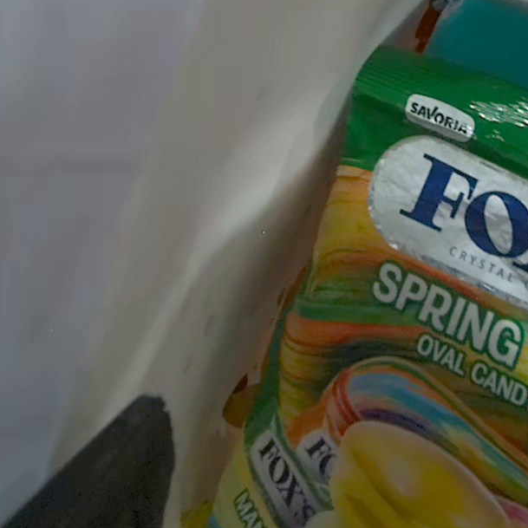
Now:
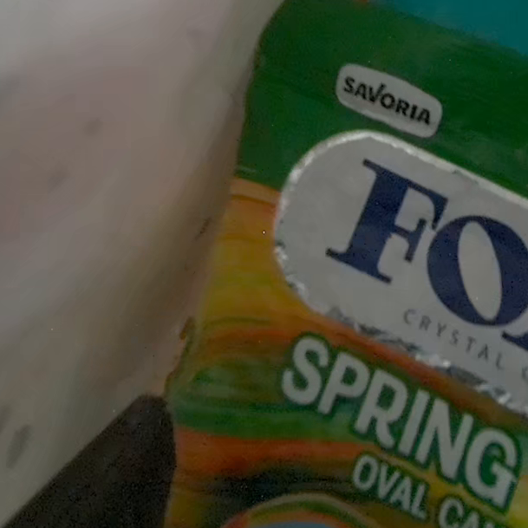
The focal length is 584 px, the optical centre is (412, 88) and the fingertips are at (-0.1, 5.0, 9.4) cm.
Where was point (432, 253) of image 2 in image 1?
[468, 213]
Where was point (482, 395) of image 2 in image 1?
[499, 300]
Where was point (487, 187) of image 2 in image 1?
[503, 173]
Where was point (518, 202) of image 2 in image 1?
[523, 183]
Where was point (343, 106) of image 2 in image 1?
[410, 121]
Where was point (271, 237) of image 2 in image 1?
[366, 200]
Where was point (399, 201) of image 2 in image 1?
[446, 180]
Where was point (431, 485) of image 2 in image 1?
[467, 354]
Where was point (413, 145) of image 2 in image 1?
[456, 145]
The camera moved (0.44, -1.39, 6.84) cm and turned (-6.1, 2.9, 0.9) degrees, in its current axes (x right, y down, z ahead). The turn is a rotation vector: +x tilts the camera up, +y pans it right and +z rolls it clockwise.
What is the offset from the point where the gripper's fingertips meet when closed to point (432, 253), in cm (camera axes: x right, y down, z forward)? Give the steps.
Match in image 1: (468, 213)
Lens distortion: small
Corrected for the turn = (468, 213) rotated by (6.1, -2.9, -0.9) degrees = (439, 148)
Disparity in y = 148 - 253 = -105 px
Pixels from centre = 148 - 88 = 60 px
Depth = (focal length * move down - pixels from centre * move ahead) / disparity = (584 * (-1.39) - 60 * 6.84) / (-105) = (-811.76 - 410.4) / (-105) = -1222.16 / (-105) = 11.6 cm
Right of the camera ~ 0.4 cm
Down from the camera ~ 3.1 cm
Offset = (right, down, depth) - fingertips = (0.4, 3.1, 11.6) - (-0.1, 5.0, 9.4) = (0.5, -1.9, 2.2) cm
Between the fingers? no
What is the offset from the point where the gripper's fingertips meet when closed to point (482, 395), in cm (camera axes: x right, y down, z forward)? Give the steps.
Match in image 1: (499, 300)
Lens distortion: small
Corrected for the turn = (499, 300) rotated by (6.1, -2.9, -0.9) degrees = (469, 230)
Disparity in y = 230 - 395 = -165 px
Pixels from centre = 230 - 88 = 142 px
Depth = (focal length * move down - pixels from centre * move ahead) / disparity = (584 * (-1.39) - 142 * 6.84) / (-165) = (-811.76 - 971.28) / (-165) = -1783.04 / (-165) = 10.8 cm
Right of the camera ~ 1.3 cm
Down from the camera ~ 5.3 cm
Offset = (right, down, depth) - fingertips = (1.3, 5.3, 10.8) - (-0.1, 5.0, 9.4) = (1.4, 0.3, 1.4) cm
Between the fingers? maybe
